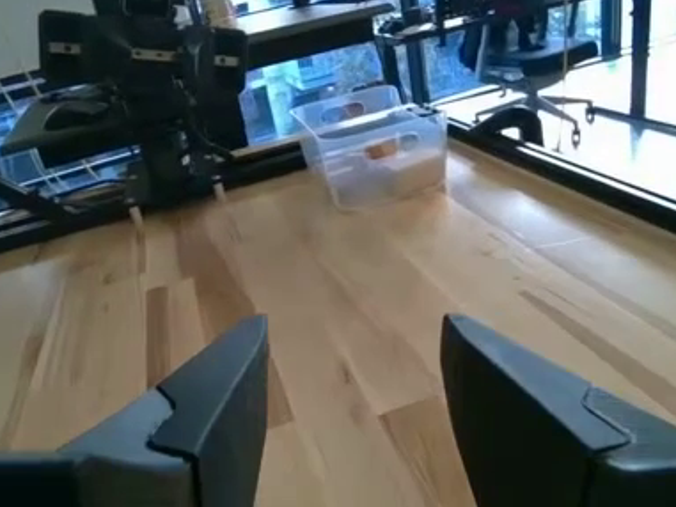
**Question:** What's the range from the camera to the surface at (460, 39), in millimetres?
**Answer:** roughly 3360 millimetres

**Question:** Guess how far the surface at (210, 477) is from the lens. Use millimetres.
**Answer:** roughly 64 millimetres

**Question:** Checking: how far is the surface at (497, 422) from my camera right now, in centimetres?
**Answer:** roughly 8.3 centimetres

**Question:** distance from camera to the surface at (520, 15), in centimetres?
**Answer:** roughly 254.2 centimetres

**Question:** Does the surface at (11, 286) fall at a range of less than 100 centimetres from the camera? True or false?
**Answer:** true

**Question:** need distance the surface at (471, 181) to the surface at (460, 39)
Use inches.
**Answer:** roughly 119.1 inches

